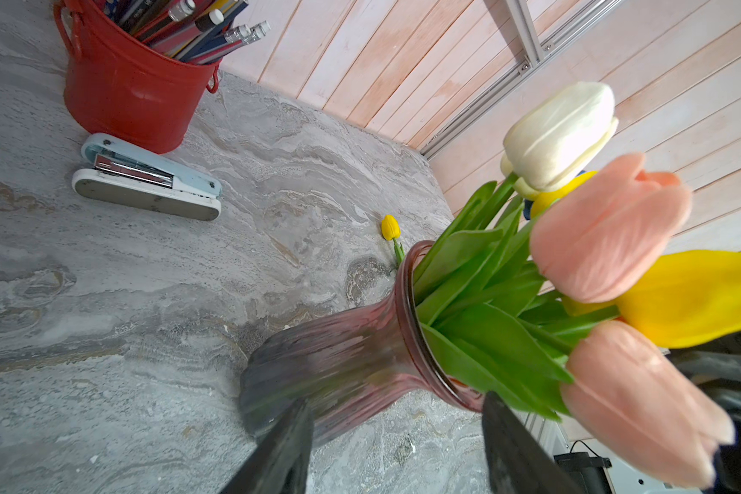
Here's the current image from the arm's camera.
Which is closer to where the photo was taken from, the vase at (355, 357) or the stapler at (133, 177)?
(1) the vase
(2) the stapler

1

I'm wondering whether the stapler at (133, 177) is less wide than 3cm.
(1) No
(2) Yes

1

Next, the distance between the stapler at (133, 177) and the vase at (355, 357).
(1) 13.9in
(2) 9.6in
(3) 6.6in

2

